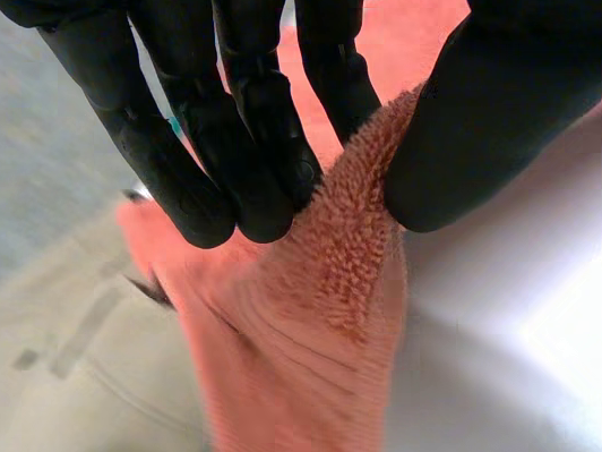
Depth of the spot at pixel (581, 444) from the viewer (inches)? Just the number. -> 6.0
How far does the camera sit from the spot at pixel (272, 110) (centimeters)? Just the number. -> 13.1
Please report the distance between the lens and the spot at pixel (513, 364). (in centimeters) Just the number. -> 18.0
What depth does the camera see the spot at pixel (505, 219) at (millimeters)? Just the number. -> 226
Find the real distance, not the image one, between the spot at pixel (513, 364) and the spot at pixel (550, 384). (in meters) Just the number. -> 0.016
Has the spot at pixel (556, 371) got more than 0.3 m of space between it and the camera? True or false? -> false
